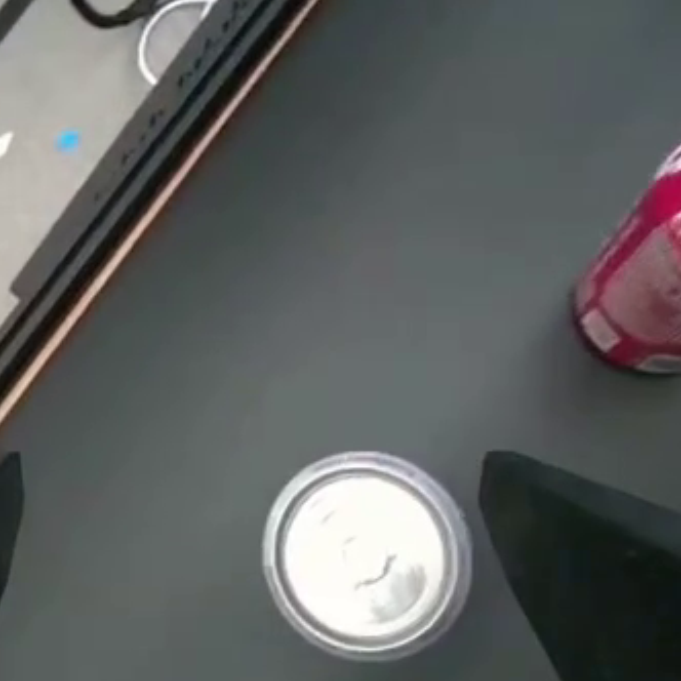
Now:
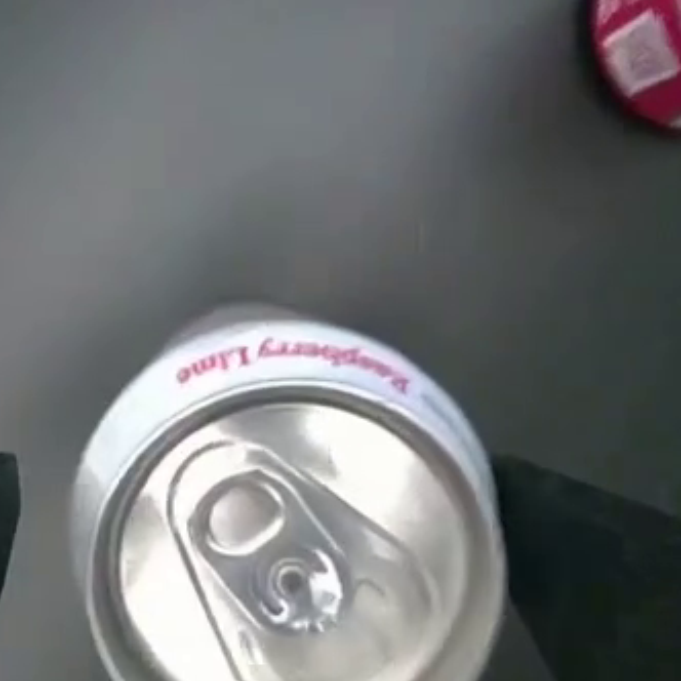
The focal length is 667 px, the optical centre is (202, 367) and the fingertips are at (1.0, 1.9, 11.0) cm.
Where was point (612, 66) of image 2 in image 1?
[590, 337]
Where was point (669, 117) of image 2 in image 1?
[633, 365]
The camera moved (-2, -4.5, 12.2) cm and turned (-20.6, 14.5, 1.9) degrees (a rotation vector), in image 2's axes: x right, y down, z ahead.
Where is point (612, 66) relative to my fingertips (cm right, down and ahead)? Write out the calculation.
Match in image 1: (590, 337)
Lens distortion: small
Without the rotation = (590, 337) rotated by (20.6, -14.5, -1.9) degrees = (405, 88)
Disparity in x = 405 - 612 = -207 px
Pixels from centre = 405 - 202 = 203 px
Depth = (focal length * move right - pixels from centre * move ahead) / disparity = (667 * (-2) - 203 * 12.2) / (-207) = (-1334 - 2476.6) / (-207) = -3810.6 / (-207) = 18.4 cm
Right of the camera: about 11.5 cm
Down from the camera: about -8.4 cm
From the fingertips = (right, down, depth) - fingertips = (11.5, -8.4, 18.4) - (1.0, 1.9, 11.0) = (10.5, -10.3, 7.4) cm
Between the fingers? no
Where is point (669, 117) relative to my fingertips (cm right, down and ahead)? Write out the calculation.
Match in image 1: (633, 365)
Lens distortion: small
Without the rotation = (633, 365) rotated by (20.6, -14.5, -1.9) degrees = (438, 117)
Disparity in x = 438 - 669 = -231 px
Pixels from centre = 438 - 202 = 236 px
Depth = (focal length * move right - pixels from centre * move ahead) / disparity = (667 * (-2) - 236 * 12.2) / (-231) = (-1334 - 2879.2) / (-231) = -4213.2 / (-231) = 18.2 cm
Right of the camera: about 12.9 cm
Down from the camera: about -6.9 cm
From the fingertips = (right, down, depth) - fingertips = (12.9, -6.9, 18.2) - (1.0, 1.9, 11.0) = (11.9, -8.8, 7.2) cm
Between the fingers? no
